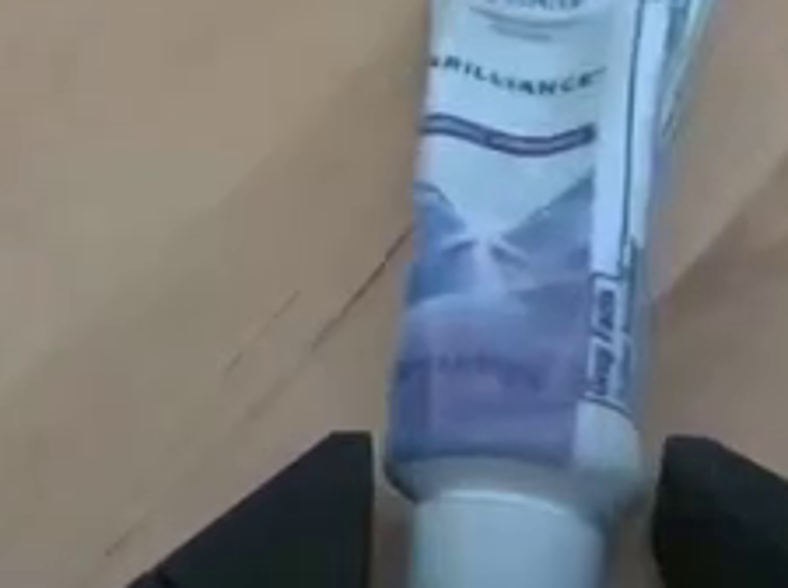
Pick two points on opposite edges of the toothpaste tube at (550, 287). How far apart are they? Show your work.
True size ~ 2.1 cm
Edge pixels: (413, 268), (645, 301)
Size in the image = sqrt((645 - 413)**2 + (301 - 268)**2) = 234 px
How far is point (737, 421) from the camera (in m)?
0.115
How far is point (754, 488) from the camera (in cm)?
9.2
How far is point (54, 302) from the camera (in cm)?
12.4
